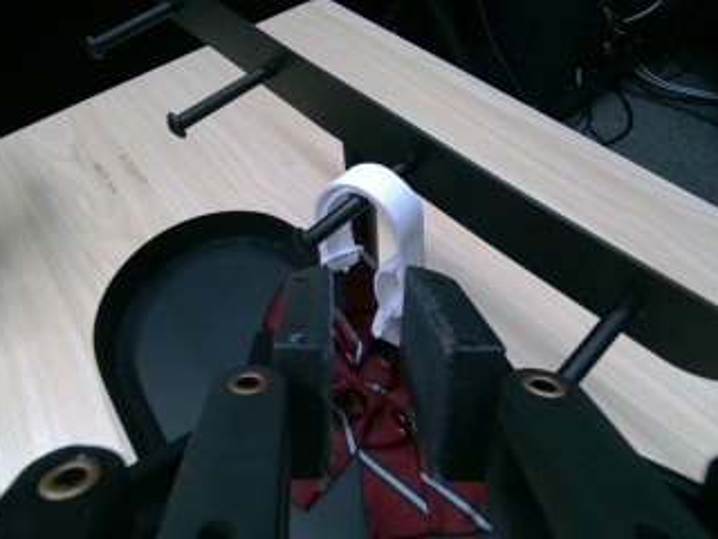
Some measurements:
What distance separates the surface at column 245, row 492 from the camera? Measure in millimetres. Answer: 49 mm
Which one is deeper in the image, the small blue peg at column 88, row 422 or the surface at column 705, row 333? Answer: I'd need a view that shows the small blue peg, and this one doesn't.
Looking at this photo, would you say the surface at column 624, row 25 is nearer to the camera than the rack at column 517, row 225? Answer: No
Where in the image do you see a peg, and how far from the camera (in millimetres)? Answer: column 330, row 223, 129 mm
